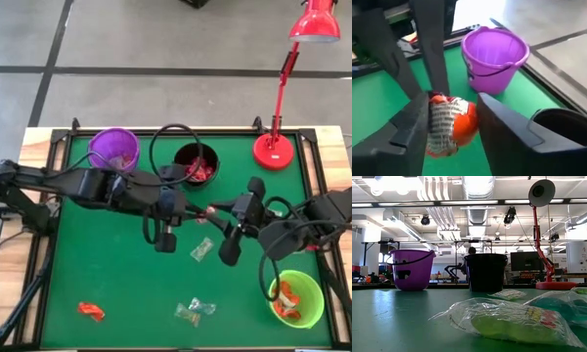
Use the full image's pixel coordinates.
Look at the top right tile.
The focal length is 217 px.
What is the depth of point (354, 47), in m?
0.138
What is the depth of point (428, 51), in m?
0.132
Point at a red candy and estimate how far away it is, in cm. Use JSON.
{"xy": [448, 124], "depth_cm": 10.2}
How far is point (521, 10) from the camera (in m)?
2.871
